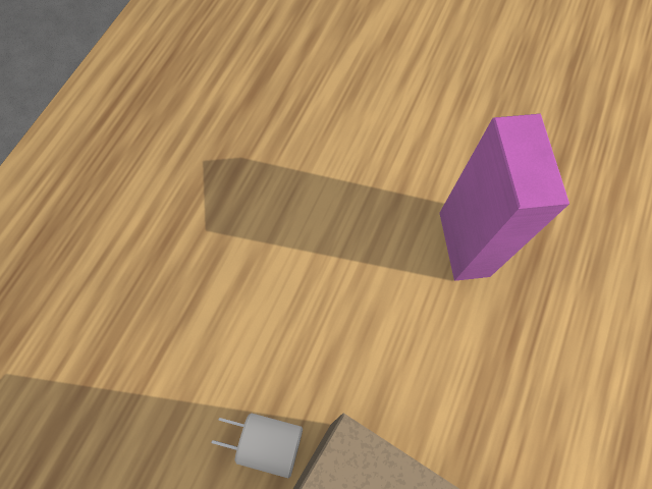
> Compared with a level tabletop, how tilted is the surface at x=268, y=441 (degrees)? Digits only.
1
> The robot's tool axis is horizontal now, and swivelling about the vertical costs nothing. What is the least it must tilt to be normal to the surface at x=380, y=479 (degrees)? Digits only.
90
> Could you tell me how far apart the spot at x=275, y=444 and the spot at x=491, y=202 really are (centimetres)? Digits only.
17.7
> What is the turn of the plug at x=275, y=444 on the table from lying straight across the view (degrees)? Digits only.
14
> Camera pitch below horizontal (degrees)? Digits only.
69
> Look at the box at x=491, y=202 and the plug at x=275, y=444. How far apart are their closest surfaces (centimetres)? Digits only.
13.7
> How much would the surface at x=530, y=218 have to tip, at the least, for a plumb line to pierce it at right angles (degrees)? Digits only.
90
